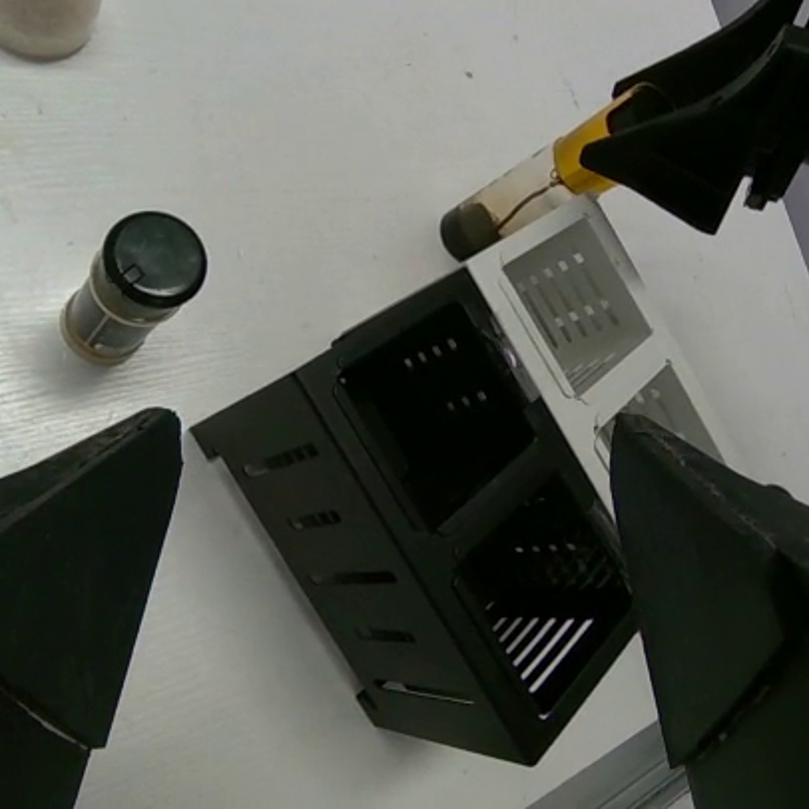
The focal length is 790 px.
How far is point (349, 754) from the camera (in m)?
0.407
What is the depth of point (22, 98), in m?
0.402
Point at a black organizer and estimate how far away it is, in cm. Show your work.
Location: (463, 608)
Edges: (329, 351), (561, 730)
Size in pixels = sqrt((561 - 329)^2 + (730 - 351)^2) = 444 px
Actual size: about 18.5 cm
Distance from the camera = focal length * actual size / size in pixels = 790 * 18.5 / 444 = 32.9 cm
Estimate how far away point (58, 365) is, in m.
0.378
